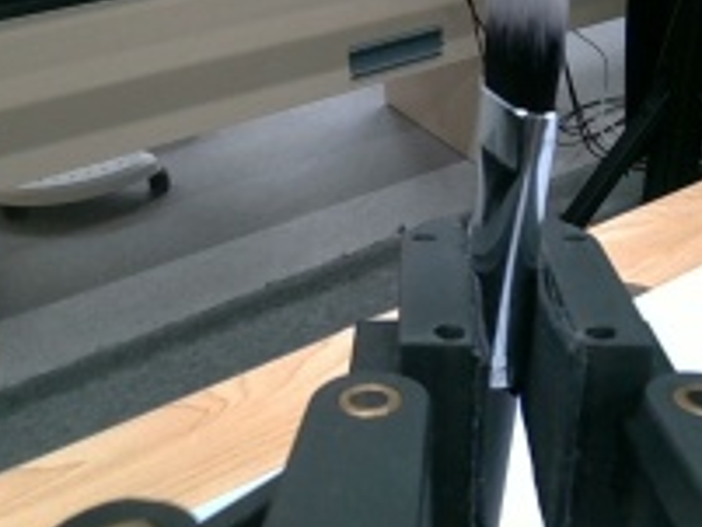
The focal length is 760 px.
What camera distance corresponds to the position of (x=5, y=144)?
128.5cm

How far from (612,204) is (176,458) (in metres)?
1.478

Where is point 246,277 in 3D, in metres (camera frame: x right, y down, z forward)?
(-0.210, 0.027, 1.579)

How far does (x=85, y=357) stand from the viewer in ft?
4.685

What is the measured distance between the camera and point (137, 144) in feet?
4.541

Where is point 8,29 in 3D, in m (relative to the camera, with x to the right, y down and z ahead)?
(-0.522, -0.360, 1.196)

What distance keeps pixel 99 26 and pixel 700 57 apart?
1065mm

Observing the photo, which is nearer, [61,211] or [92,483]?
[92,483]

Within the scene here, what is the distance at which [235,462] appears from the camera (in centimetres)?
41.2

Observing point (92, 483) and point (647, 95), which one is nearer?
point (92, 483)

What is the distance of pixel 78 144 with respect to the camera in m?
1.339

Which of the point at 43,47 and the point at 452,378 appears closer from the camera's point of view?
the point at 452,378

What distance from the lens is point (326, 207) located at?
176.4 cm

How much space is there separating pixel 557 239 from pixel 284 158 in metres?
1.905

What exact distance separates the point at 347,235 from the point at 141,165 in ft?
1.725

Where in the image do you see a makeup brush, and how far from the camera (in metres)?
(511, 169), 0.087 metres

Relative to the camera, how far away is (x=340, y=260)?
1588 mm

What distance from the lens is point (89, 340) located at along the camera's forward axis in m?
1.470
